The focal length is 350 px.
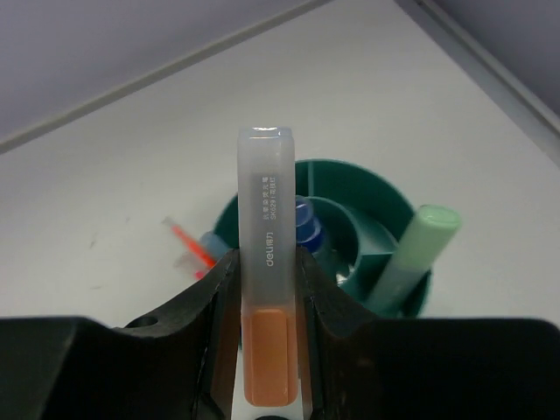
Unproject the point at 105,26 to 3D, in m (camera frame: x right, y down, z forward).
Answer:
(-0.215, -0.227, 0.417)

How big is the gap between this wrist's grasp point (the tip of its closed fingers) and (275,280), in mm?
13

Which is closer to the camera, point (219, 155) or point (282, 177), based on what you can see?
point (282, 177)

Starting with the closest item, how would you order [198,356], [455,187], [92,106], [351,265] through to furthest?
[198,356]
[351,265]
[455,187]
[92,106]

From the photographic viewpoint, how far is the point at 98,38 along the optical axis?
42.6cm

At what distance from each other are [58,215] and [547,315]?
48.7cm

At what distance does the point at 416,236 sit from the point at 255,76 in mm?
327

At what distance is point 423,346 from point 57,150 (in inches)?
20.13

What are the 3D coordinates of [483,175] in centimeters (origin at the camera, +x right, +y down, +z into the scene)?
(19.2, -3.5, 32.7)

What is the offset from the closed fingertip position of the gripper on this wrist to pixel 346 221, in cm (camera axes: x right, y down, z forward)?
(4.4, -1.4, 6.0)

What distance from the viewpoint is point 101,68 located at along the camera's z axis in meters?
0.46

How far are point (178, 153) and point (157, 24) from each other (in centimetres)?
18.2

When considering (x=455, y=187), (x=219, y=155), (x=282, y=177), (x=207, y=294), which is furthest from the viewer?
(x=219, y=155)

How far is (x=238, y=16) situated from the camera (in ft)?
1.55

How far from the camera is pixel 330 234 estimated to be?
218 millimetres

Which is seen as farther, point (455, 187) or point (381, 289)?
point (455, 187)

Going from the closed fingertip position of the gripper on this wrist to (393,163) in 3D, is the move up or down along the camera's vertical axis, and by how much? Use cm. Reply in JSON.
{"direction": "up", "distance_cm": 6.9}

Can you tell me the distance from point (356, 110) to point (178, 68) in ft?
0.83

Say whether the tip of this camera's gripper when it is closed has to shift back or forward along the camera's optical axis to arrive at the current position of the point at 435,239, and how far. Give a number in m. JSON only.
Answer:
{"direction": "forward", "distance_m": 0.028}

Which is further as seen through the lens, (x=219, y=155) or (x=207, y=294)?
(x=219, y=155)

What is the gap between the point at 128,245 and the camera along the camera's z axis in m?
0.36

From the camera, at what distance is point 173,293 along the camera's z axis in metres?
0.33

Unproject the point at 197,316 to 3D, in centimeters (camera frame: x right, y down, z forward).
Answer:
(-1.9, 2.3, 7.7)

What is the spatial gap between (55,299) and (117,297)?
0.07 m

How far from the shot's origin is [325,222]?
8.68 inches

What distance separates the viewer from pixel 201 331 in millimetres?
71

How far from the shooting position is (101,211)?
384 millimetres
